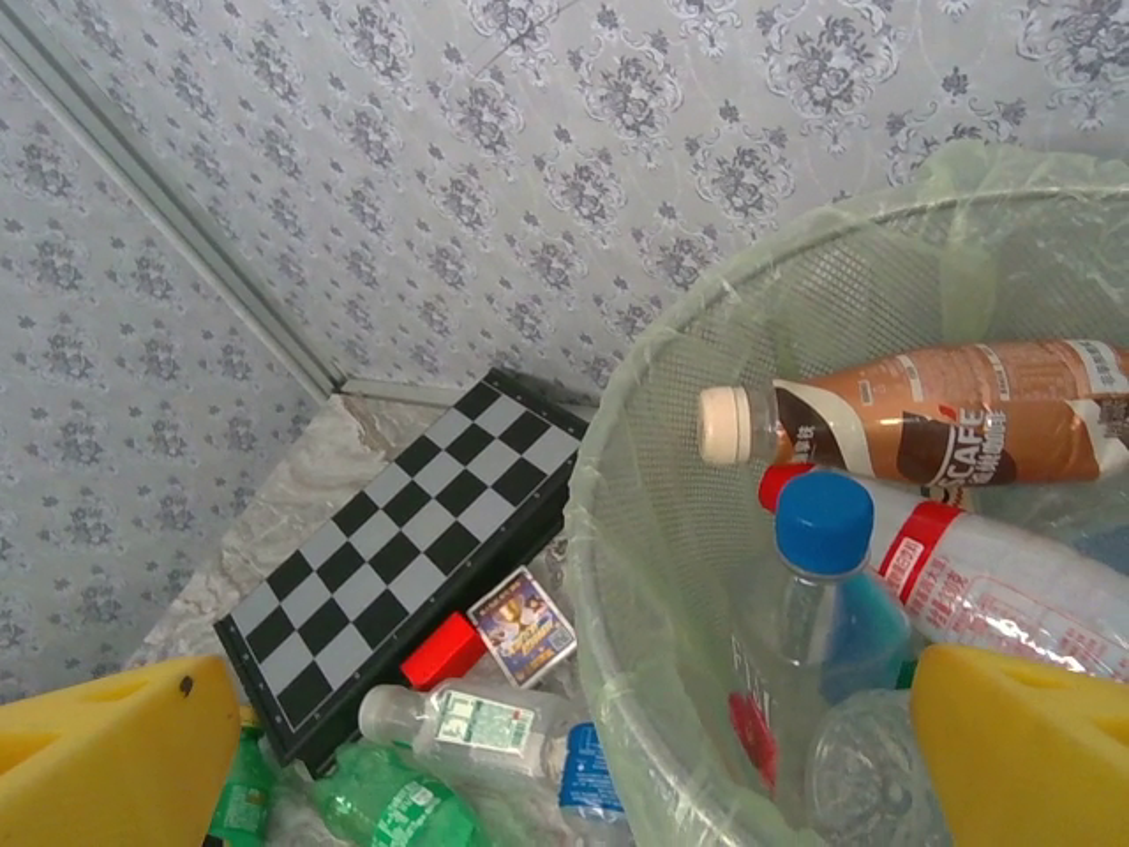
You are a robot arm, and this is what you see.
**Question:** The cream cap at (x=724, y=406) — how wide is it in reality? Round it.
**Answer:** That'd be about 2 cm.

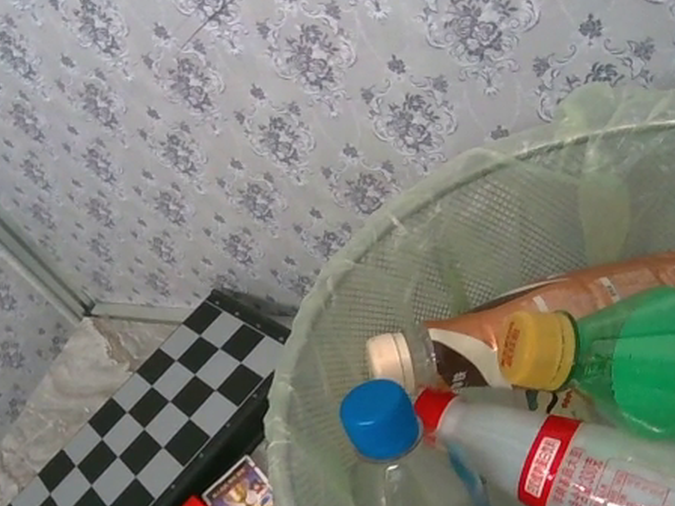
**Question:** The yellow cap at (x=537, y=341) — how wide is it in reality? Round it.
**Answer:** That'd be about 3 cm.

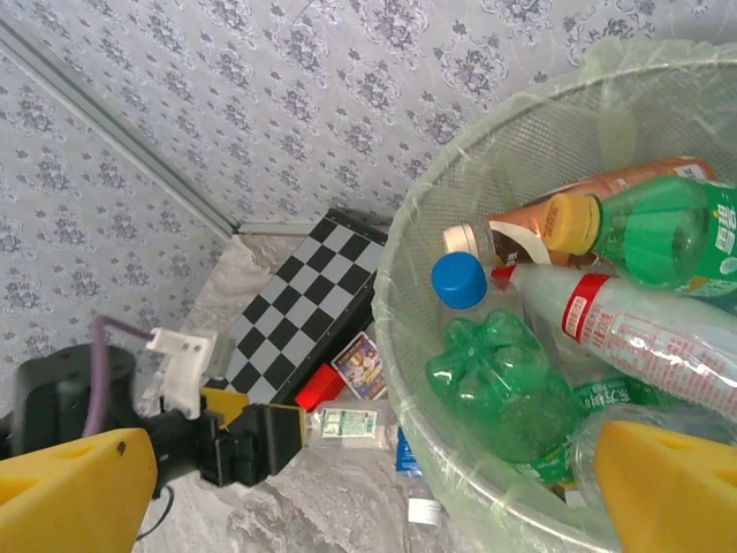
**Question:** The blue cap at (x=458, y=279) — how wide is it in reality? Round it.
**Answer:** That'd be about 3 cm.

